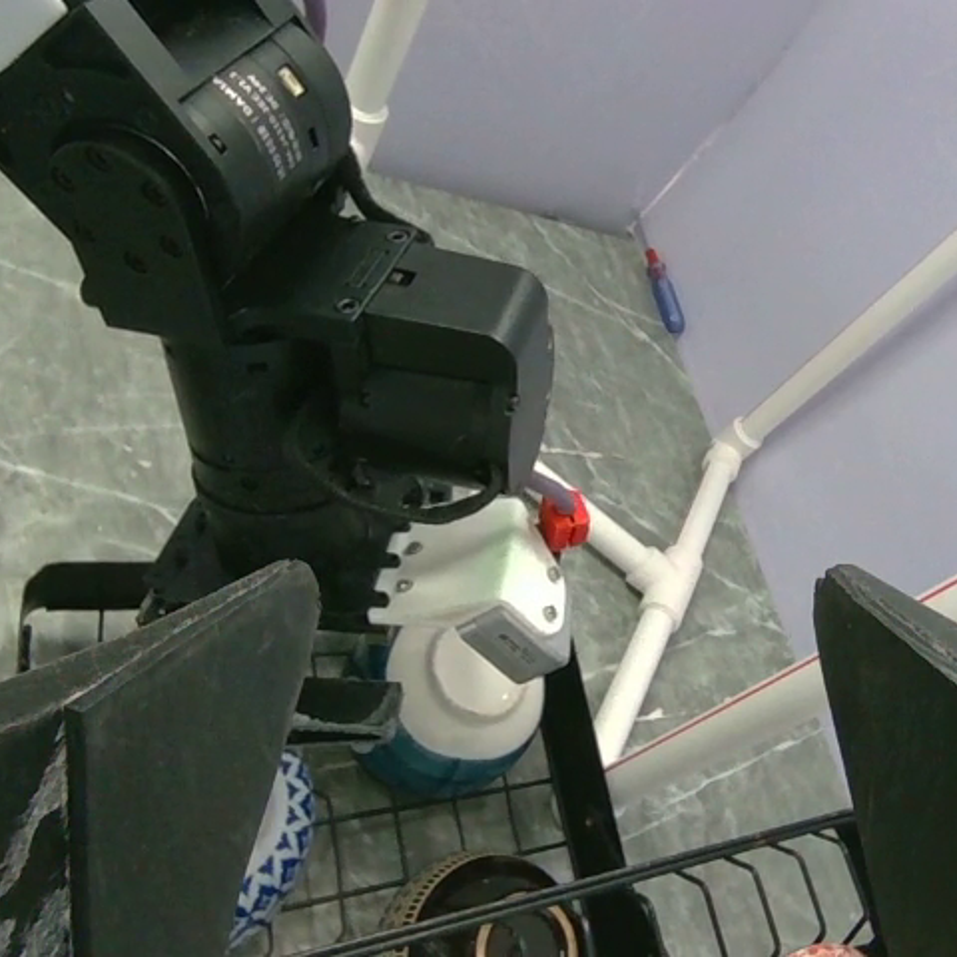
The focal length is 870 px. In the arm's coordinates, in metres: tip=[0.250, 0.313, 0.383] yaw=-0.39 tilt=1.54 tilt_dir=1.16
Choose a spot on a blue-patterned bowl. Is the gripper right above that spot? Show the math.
Blue-patterned bowl: pixel (280, 858)
Going straight down, the gripper lands at: (162, 931)
Gap right in the image ≈ 0.032 m
Gap up in the image ≈ 0.024 m
Image right, in the arm's axes = (cos(yaw), sin(yaw)) = (cos(-0.39), sin(-0.39)) = (0.925, -0.380)
Image up, in the arm's axes = (-sin(yaw), cos(yaw)) = (0.380, 0.925)
Move = gap right × image right + gap up × image up = 0.032 × (0.925, -0.380) + 0.024 × (0.380, 0.925) = (0.039, 0.010) m
New position = tip + move = (0.250, 0.313) + (0.039, 0.010) = (0.289, 0.323) m
Distance to move = √(0.039² + 0.010²) = 0.040 m
Lined up (within 0.02 m)? 0.040 ≥ 0.02, so no
